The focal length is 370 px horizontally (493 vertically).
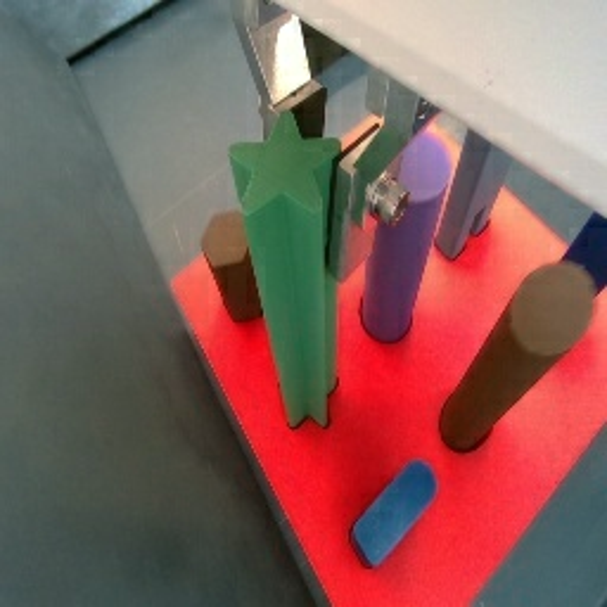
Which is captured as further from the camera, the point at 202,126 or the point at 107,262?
the point at 202,126

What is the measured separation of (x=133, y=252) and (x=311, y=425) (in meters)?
0.20

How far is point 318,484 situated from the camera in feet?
0.69

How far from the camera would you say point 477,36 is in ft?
0.21

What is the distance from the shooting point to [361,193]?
0.373 feet

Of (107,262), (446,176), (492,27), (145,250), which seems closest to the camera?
(492,27)

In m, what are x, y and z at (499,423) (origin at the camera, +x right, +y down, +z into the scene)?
(0.118, 0.051, 0.214)

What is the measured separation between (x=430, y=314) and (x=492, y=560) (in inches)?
4.33

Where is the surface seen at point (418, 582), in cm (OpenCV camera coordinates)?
(6.3, 10.6, 18.9)

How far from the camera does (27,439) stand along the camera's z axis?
0.18 m

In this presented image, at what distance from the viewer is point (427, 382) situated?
0.23 metres

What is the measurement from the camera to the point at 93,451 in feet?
0.65

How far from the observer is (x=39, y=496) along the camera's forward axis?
0.563 ft

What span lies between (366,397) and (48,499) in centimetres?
17.1

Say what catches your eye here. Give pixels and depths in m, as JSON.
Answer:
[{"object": "peg", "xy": [297, 309], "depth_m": 0.141}, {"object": "red board", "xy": [262, 392], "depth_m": 0.235}]

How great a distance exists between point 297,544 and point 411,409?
9.7 centimetres

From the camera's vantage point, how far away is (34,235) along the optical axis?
10.33 inches

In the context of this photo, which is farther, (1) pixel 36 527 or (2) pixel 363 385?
(2) pixel 363 385
